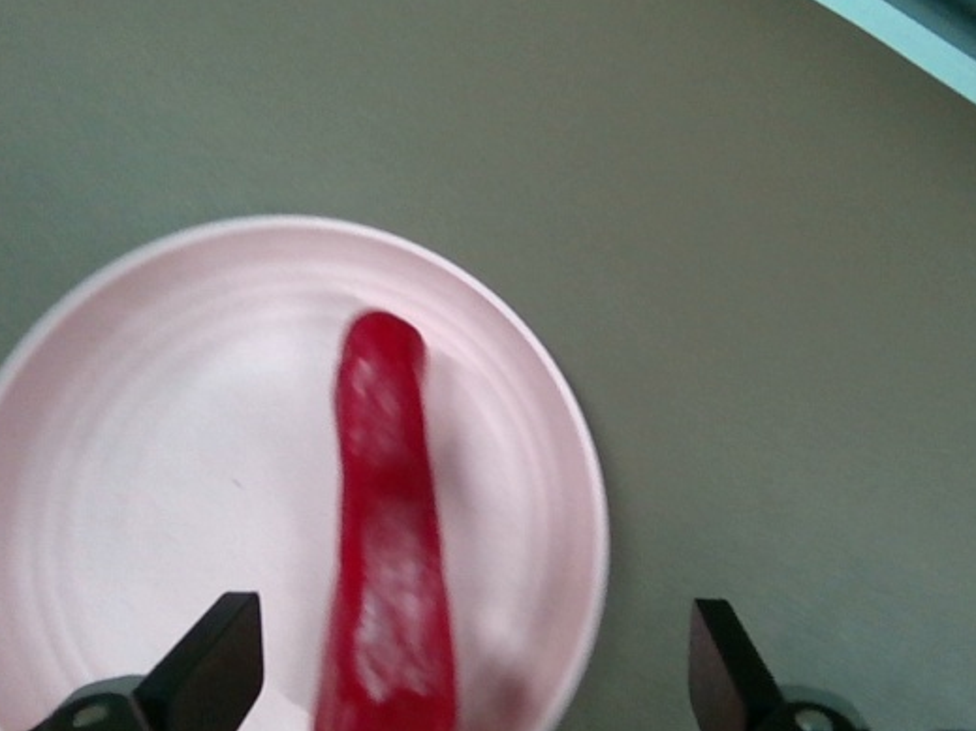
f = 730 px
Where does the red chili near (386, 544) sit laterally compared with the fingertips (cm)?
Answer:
left: 2.7 centimeters
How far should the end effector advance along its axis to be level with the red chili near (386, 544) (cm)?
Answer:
3.7 centimeters
